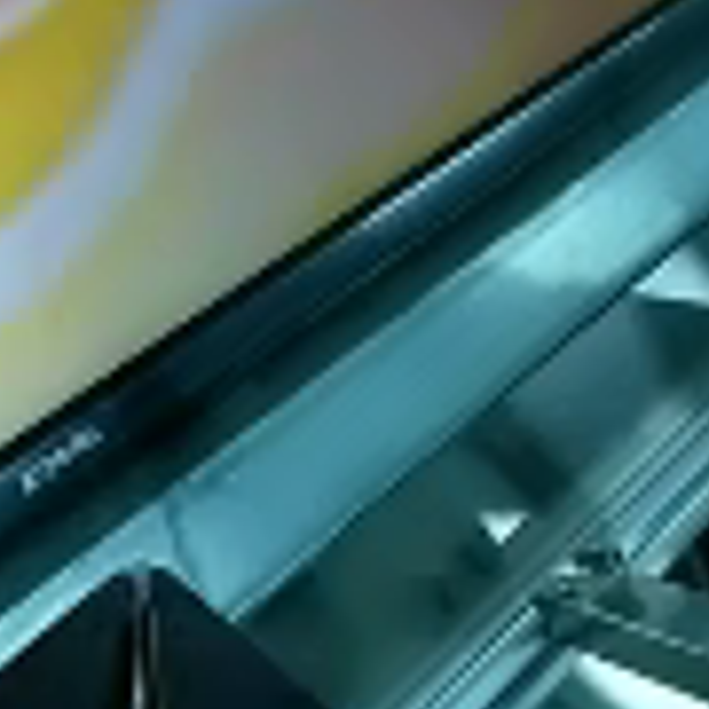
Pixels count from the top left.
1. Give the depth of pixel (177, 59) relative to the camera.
521 mm
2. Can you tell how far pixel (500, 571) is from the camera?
566 mm
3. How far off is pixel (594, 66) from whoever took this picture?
654 mm
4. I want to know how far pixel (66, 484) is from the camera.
475 mm
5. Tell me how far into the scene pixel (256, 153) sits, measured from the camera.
541 mm
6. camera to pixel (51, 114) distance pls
486 mm
